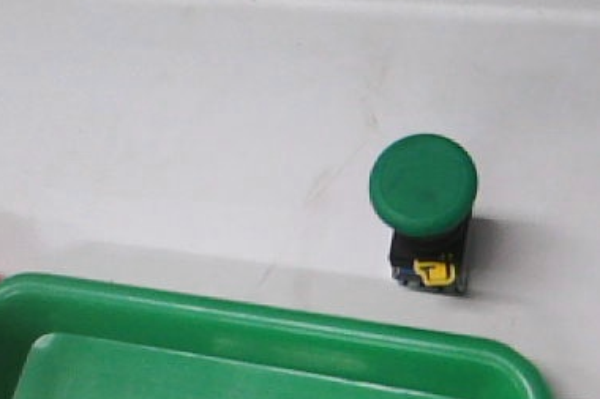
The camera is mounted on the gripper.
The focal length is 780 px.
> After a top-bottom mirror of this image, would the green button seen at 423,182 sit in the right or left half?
right
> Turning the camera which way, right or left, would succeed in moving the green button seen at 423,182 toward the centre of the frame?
right
